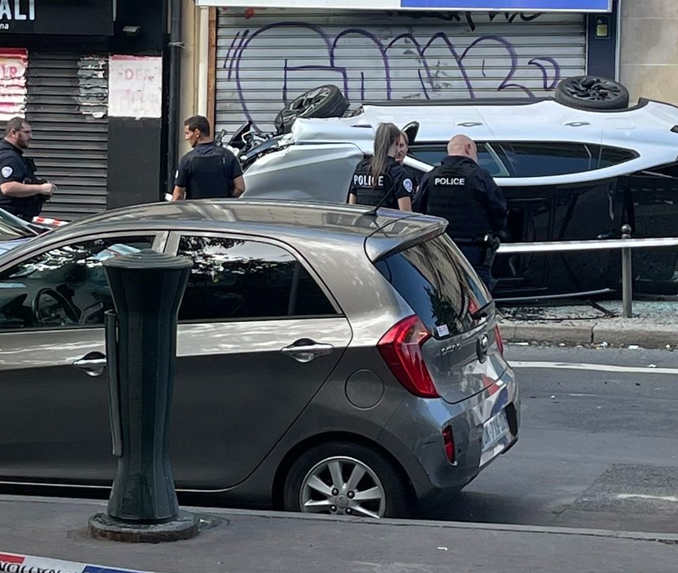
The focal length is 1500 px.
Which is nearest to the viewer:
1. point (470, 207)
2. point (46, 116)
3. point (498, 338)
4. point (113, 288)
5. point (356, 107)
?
point (113, 288)

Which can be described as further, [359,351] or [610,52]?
[610,52]

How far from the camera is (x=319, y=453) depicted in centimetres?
629

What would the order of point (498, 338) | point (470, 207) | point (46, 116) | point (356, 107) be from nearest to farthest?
point (498, 338) < point (470, 207) < point (356, 107) < point (46, 116)

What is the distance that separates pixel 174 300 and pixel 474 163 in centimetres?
563

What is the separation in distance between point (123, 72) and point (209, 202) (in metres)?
10.8

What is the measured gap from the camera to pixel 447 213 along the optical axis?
10.8m

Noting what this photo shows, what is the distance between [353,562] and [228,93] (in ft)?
40.6

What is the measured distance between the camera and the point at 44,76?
17.7m

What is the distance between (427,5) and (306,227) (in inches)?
409

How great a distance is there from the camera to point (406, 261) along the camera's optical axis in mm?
6357

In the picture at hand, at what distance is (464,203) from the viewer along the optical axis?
10763 mm

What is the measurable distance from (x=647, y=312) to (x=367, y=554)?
8.16 meters

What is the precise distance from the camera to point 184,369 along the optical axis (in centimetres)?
636

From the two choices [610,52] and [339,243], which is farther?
[610,52]

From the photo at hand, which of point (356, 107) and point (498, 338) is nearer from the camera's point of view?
point (498, 338)

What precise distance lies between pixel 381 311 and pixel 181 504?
129 centimetres

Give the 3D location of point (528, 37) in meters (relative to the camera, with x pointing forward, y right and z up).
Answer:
(16.67, 2.11, 2.79)

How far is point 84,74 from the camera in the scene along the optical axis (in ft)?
57.5

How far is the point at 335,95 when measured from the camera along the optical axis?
14539 millimetres

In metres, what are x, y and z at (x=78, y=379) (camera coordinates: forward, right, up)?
(6.50, -1.12, -0.40)

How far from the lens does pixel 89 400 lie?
650 centimetres

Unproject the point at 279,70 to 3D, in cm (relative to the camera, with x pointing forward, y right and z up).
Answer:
(1723, -68, 248)
